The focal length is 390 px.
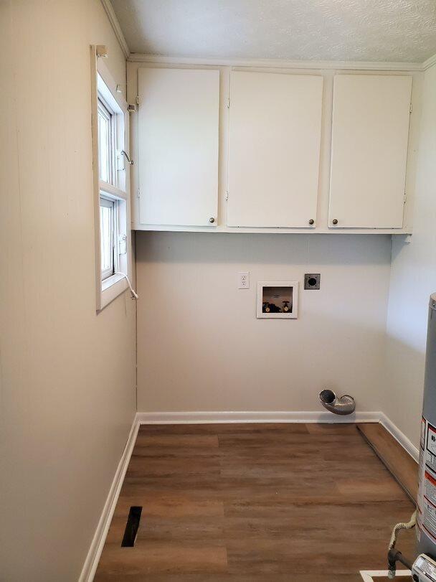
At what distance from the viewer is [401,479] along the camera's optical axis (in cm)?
210

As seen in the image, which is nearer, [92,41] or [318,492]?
[92,41]

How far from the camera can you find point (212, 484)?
6.70 ft

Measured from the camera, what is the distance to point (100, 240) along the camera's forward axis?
1.56m

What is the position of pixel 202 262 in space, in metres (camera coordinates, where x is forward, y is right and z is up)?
(2.57, -0.10, 0.19)

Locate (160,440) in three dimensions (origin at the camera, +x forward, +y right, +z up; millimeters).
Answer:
(2455, -361, -949)

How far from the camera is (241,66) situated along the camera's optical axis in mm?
2238

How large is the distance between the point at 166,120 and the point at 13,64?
4.87ft

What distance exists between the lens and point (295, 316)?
2646 mm

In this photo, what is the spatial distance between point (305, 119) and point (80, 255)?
1.62 metres

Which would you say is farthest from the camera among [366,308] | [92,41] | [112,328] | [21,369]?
[366,308]

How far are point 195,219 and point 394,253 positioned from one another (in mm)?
1356

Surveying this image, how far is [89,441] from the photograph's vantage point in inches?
57.8

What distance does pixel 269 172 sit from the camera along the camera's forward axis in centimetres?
230

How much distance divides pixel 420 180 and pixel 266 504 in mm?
1991

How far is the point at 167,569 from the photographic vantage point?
1534 millimetres

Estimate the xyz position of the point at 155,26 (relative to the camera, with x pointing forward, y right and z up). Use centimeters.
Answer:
(191, -31, 130)

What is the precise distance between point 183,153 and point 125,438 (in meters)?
1.69

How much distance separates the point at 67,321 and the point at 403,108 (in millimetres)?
2227

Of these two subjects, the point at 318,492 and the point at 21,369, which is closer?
the point at 21,369

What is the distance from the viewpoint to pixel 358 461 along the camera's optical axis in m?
2.28

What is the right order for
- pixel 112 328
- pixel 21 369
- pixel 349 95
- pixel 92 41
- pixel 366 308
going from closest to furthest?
1. pixel 21 369
2. pixel 92 41
3. pixel 112 328
4. pixel 349 95
5. pixel 366 308

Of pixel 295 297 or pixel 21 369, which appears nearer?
pixel 21 369
